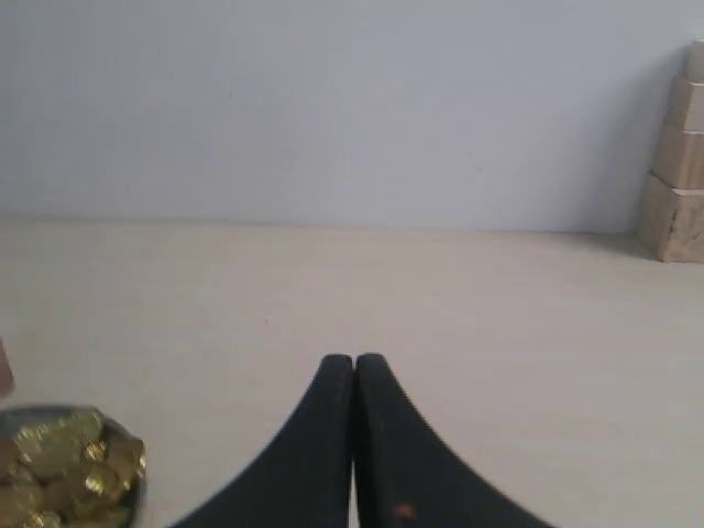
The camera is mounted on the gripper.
- Is the spot at [492, 59] more in the foreground than the spot at [220, 204]? Return JSON.
- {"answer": true}
- Distance of the spot at [215, 160] from camera < 40in? Return JSON.
- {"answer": true}
- Estimate the true distance between the spot at [502, 196] and the spot at [113, 250]. [inches] Return JSON.
- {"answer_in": 18}
- distance camera the spot at [113, 250]
[inches] Return JSON.
- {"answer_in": 26}
- Quick one: depth of the spot at [262, 24]? [inches] Return JSON.
- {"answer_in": 23}
- depth of the spot at [221, 136]
[inches] Return JSON.
- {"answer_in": 26}
- How far is the spot at [502, 196] from where the picture was taken? [inches] Return JSON.
- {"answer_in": 26}
